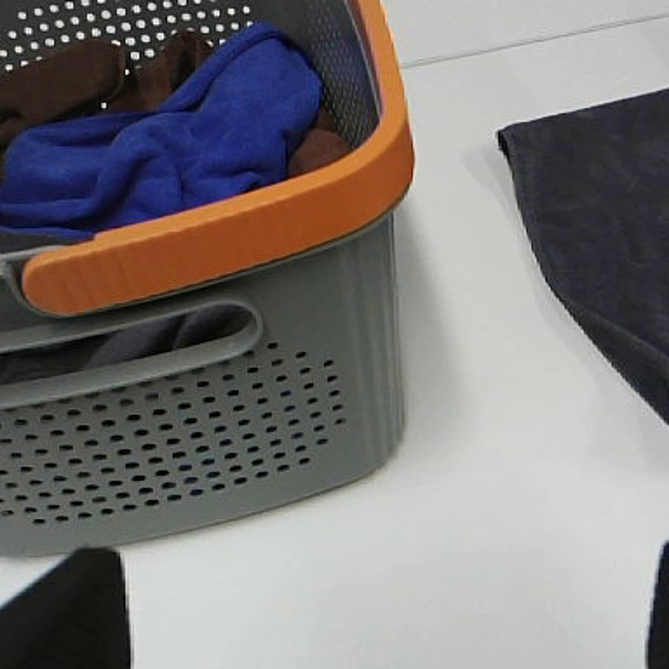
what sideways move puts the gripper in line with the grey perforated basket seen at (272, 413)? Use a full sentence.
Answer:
Centering the tool tip on the grey perforated basket seen at (272, 413) calls for a sideways translation of 46mm left.
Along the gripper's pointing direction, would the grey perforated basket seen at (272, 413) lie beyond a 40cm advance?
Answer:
no
